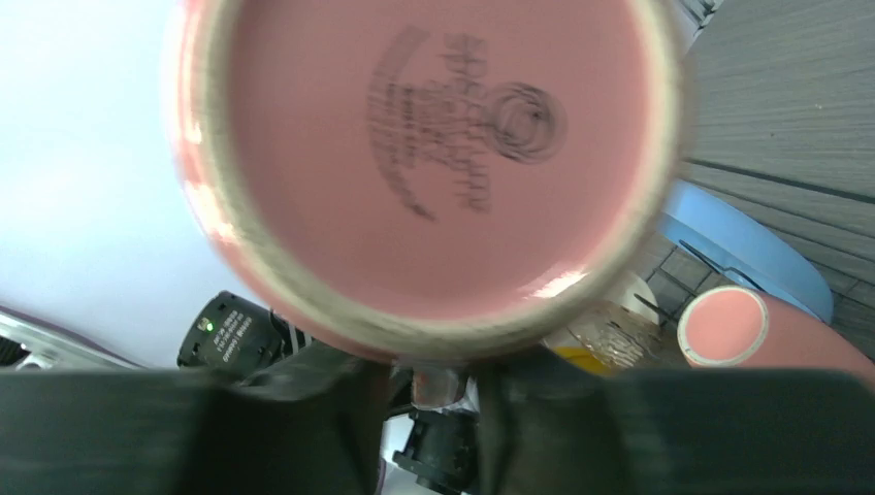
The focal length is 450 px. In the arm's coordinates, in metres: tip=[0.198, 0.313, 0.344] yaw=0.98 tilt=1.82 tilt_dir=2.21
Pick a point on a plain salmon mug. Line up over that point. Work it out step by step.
Plain salmon mug: at (426, 141)
Going straight down, the gripper lands: below the image
Offset right in the image ≈ 0.048 m
Offset up in the image ≈ -0.033 m (measured in the arm's xy plane; from this camera angle, the point appears above the landing spot)
Image right, in the arm's axes = (cos(yaw), sin(yaw)) = (cos(0.98), sin(0.98)) = (0.557, 0.830)
Image up, in the arm's axes = (-sin(yaw), cos(yaw)) = (-0.830, 0.557)
Move = offset right · image right + offset up · image up = 0.048 · (0.557, 0.830) + (-0.033) · (-0.830, 0.557) = (0.054, 0.021) m
New position = tip + move = (0.198, 0.313) + (0.054, 0.021) = (0.252, 0.334) m
Distance to move = √(0.054² + 0.021²) = 0.058 m
Lined up before the move (within 0.02 m)? 0.058 ≥ 0.02, so no
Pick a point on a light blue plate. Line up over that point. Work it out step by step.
Light blue plate: at (715, 232)
Going straight down, the gripper lands: below the image
Offset right in the image ≈ 0.080 m
Offset up in the image ≈ 0.120 m
Image right, in the arm's axes = (cos(yaw), sin(yaw)) = (cos(0.98), sin(0.98)) = (0.557, 0.830)
Image up, in the arm's axes = (-sin(yaw), cos(yaw)) = (-0.830, 0.557)
Move = offset right · image right + offset up · image up = 0.080 · (0.557, 0.830) + 0.120 · (-0.830, 0.557) = (-0.055, 0.133) m
New position = tip + move = (0.198, 0.313) + (-0.055, 0.133) = (0.143, 0.446) m
Distance to move = √((-0.055)² + 0.133²) = 0.144 m
Lined up before the move (within 0.02 m)? 0.144 ≥ 0.02, so no
